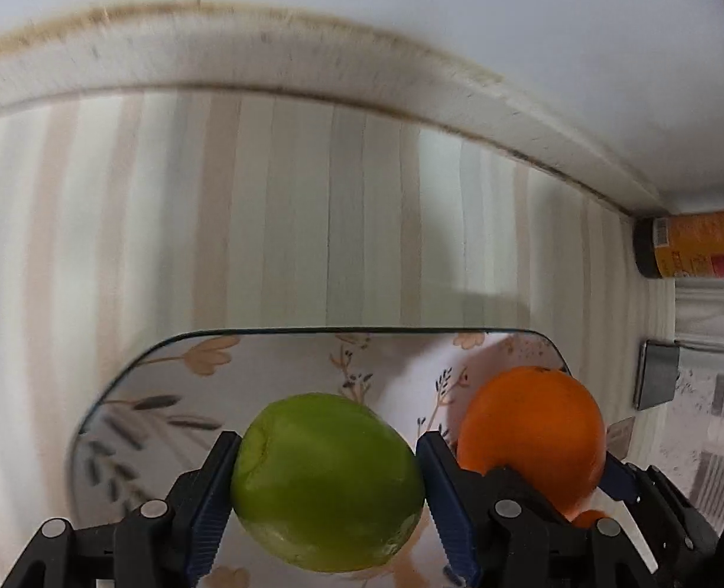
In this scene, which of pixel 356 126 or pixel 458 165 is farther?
pixel 458 165

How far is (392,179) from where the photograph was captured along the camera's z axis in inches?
7.07

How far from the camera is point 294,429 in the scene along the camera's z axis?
89 millimetres

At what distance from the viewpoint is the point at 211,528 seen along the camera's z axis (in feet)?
0.233

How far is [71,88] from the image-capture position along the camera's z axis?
4.29 inches

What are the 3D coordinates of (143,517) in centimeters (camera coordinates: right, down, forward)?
(-4.8, 4.9, 5.9)

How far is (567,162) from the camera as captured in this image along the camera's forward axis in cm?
22.1

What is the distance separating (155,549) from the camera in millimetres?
51

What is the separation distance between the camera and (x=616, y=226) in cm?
27.7

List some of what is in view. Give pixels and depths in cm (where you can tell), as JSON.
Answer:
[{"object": "striped tablecloth", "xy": [29, 270], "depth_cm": 10.9}, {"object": "green apple", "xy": [325, 481], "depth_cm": 8.1}, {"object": "floral tray", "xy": [161, 389], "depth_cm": 11.6}, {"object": "orange label", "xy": [709, 243]}]

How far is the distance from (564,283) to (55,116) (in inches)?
12.73

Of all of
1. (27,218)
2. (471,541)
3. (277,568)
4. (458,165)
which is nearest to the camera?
(471,541)

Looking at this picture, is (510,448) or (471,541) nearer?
(471,541)

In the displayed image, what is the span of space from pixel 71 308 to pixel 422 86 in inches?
7.49

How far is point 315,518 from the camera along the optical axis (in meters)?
0.078

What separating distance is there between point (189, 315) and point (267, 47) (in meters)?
0.119

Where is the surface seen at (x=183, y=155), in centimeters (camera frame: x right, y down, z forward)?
(-7.7, -6.4, 13.9)

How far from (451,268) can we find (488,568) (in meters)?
0.154
